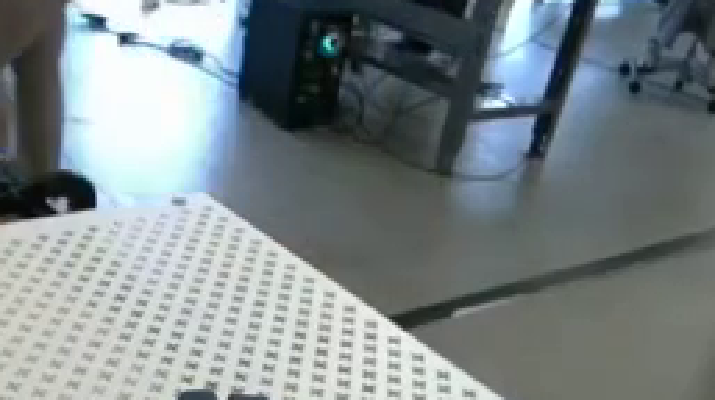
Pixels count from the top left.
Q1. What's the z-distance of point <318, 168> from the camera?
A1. Around 343 centimeters.

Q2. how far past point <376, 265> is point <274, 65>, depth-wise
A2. 95 centimeters, approximately.

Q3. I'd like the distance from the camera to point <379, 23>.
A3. The depth is 374 centimeters.

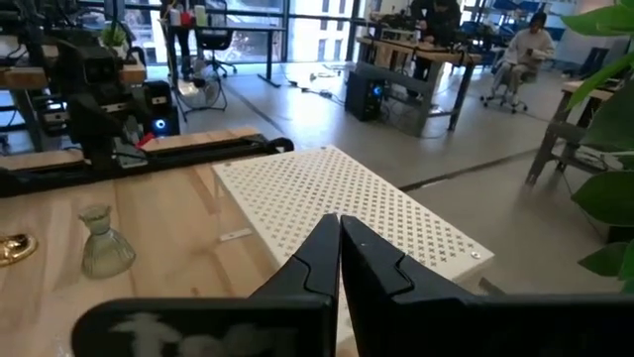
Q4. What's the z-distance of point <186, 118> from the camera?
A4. Around 326 centimeters.

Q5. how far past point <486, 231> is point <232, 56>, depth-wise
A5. 277 centimeters, approximately.

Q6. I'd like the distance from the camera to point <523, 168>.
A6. The depth is 298 centimeters.

